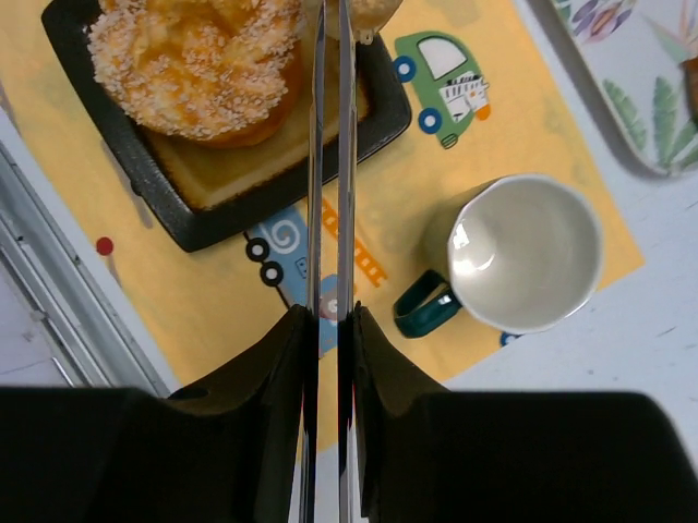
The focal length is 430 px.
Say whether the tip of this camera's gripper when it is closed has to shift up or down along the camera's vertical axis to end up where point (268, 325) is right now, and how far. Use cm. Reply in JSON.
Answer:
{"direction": "down", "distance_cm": 2.8}

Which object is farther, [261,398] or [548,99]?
[548,99]

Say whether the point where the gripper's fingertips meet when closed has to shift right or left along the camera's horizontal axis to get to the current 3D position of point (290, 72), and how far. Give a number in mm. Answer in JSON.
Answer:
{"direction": "left", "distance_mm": 28}

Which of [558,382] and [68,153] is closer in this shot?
[68,153]

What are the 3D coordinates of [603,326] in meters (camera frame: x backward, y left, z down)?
(-0.342, -0.206, 0.047)

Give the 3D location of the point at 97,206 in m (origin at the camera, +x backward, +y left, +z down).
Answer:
(-0.320, 0.190, -0.047)

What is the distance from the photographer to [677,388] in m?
0.350

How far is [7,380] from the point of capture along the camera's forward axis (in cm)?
32.8

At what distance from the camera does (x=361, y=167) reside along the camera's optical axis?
1.060ft

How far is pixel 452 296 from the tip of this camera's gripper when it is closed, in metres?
0.107

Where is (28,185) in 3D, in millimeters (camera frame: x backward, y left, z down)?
(-318, 242, -62)

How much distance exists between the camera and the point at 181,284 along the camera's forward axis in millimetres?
329

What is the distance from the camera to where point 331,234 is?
326 mm

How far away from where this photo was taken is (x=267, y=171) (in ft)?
1.016

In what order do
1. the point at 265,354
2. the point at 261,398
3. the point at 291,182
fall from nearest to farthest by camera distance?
the point at 261,398 < the point at 265,354 < the point at 291,182

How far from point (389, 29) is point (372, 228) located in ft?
0.481

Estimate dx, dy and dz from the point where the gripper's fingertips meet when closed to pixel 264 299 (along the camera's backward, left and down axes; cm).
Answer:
(-18.3, 6.0, 0.8)

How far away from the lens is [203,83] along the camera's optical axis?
0.779 ft

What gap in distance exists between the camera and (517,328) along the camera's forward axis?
22.2 centimetres

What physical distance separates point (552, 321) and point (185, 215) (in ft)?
0.807

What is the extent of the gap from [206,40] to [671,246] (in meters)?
0.370

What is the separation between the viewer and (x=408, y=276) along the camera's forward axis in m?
0.333

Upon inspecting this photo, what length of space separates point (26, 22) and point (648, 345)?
1.758ft

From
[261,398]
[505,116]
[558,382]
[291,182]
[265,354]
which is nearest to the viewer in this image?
[261,398]

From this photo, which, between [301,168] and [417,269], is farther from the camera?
[417,269]

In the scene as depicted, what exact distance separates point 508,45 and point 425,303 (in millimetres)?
215

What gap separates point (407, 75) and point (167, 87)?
172 mm
